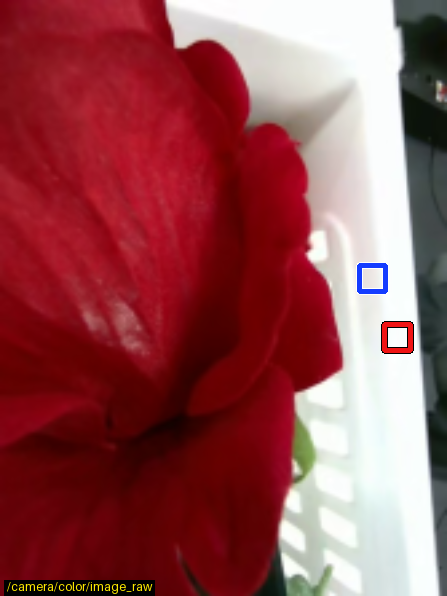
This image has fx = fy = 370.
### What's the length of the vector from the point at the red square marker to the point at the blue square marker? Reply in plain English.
It's about 2.8 cm.

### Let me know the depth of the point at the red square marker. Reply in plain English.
That's 15.8 cm.

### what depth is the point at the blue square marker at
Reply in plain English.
That's 16.3 cm.

